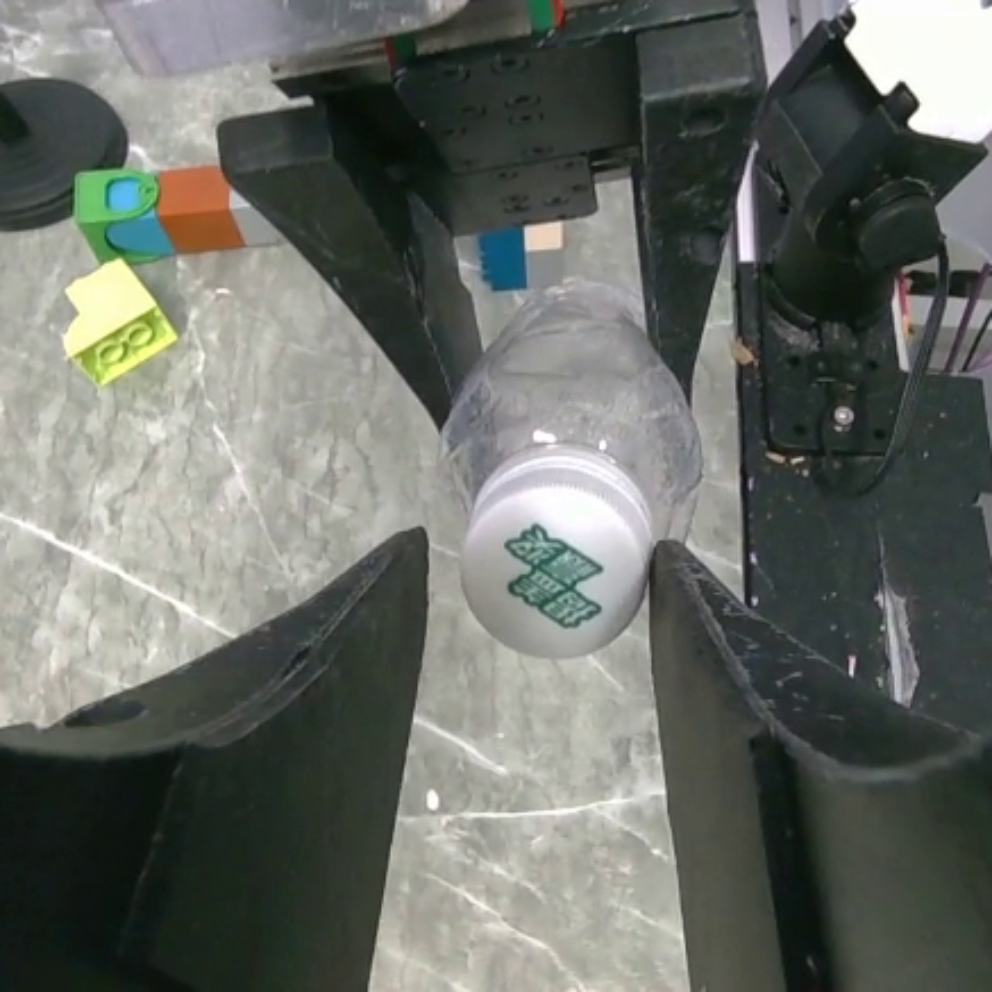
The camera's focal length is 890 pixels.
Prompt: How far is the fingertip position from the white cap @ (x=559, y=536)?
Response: About 15 mm.

